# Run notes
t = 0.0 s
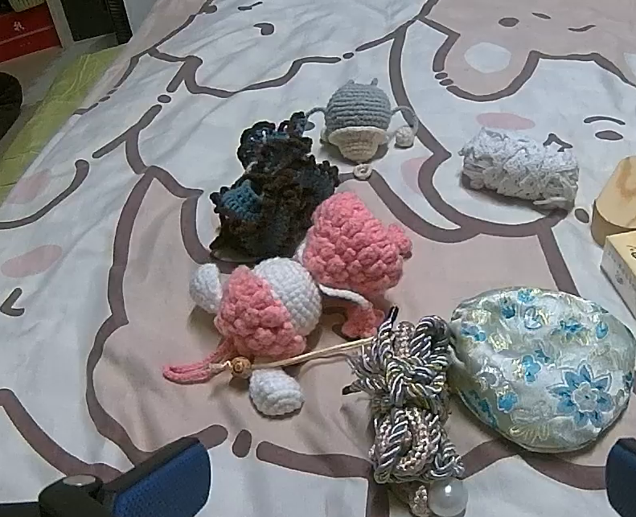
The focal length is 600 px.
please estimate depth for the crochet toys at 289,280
12.3 inches
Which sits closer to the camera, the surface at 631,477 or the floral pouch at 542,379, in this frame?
the surface at 631,477
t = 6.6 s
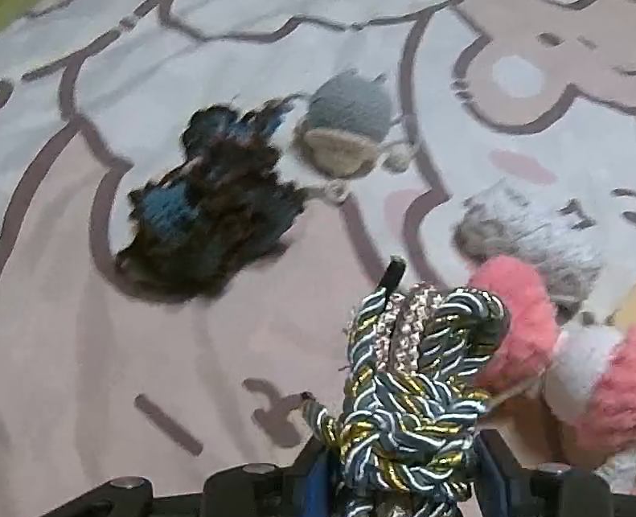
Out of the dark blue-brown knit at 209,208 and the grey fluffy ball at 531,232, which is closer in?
the dark blue-brown knit
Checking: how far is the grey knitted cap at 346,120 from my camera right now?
13.3 inches
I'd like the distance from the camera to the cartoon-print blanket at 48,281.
10.7 inches
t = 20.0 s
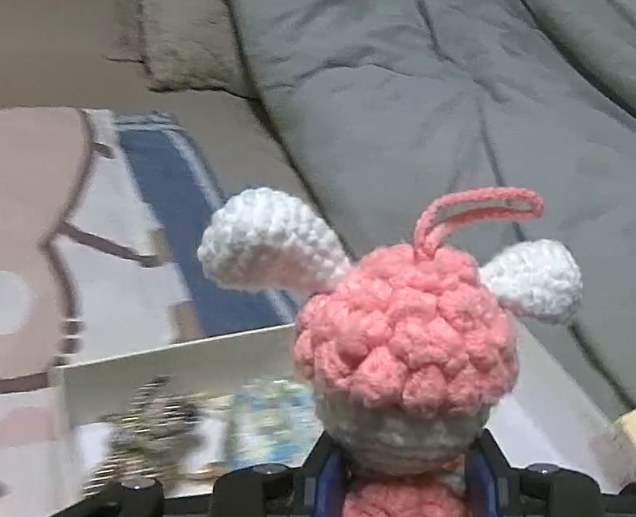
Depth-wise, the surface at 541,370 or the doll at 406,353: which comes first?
the doll at 406,353
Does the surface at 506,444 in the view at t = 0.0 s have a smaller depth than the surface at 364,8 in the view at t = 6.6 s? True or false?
true
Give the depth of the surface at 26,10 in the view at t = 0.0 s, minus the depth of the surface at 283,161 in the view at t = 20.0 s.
29.5 inches
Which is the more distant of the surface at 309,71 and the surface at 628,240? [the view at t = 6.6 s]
the surface at 309,71
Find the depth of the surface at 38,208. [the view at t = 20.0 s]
17.8 inches
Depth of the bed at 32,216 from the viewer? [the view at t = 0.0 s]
17.5 inches
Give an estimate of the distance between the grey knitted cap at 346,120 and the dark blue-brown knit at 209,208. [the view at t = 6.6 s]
4.6 inches
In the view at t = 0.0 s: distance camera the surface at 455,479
9.8 inches
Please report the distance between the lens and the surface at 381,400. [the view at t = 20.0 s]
4.5 inches
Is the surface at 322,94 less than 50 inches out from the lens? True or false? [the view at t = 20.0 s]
true
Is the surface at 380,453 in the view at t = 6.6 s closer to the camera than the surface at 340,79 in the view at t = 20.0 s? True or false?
true
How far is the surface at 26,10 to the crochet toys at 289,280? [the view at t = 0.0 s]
60.4 inches
